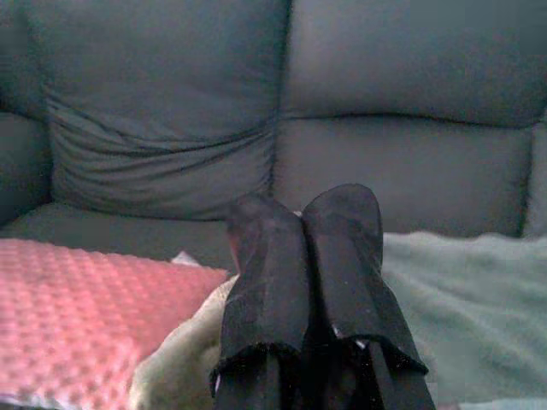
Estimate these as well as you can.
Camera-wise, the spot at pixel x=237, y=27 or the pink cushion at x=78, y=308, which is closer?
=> pink cushion at x=78, y=308
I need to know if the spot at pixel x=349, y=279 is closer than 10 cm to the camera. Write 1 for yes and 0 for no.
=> 1
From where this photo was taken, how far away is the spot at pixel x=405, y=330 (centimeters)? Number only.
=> 6.3
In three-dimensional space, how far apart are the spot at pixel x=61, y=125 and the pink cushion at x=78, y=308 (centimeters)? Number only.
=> 45.7
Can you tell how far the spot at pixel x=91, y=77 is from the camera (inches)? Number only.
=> 25.7
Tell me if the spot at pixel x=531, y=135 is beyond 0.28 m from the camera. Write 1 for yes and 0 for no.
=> 1
